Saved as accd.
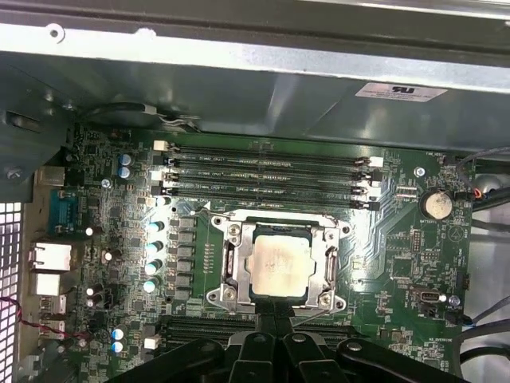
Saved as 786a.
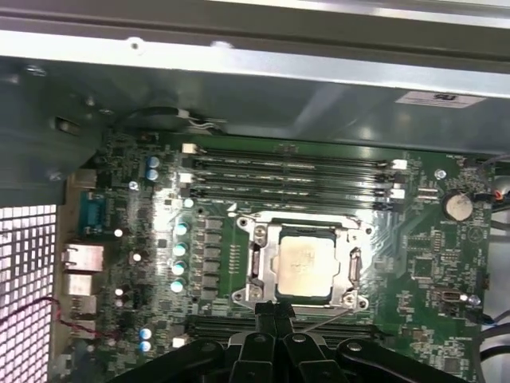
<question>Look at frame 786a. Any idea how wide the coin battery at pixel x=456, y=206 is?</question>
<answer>2.3 centimeters</answer>
